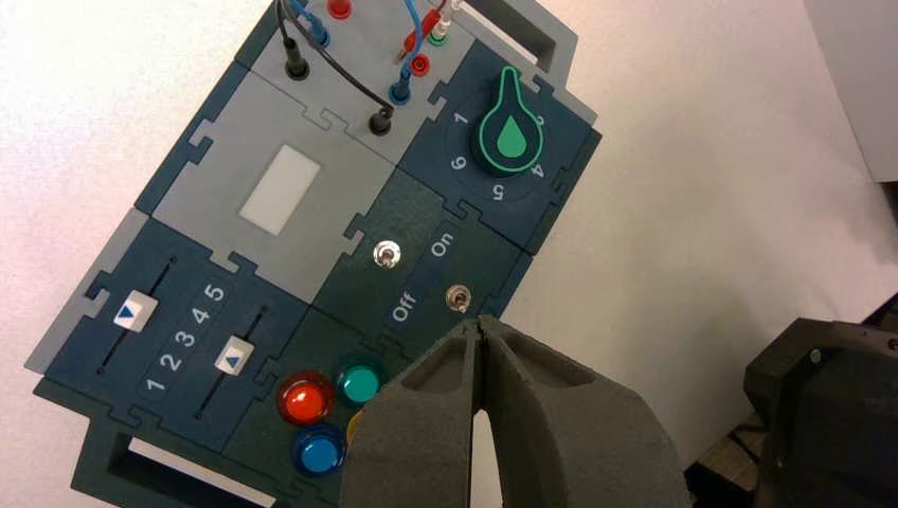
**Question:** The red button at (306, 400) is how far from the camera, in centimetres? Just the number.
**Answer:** 26.2

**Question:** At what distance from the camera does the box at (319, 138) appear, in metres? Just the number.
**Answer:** 0.270

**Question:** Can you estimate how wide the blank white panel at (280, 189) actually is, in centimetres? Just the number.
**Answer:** 2.5

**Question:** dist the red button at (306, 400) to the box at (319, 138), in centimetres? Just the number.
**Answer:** 15.3

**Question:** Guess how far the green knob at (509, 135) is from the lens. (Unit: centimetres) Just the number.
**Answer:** 27.7

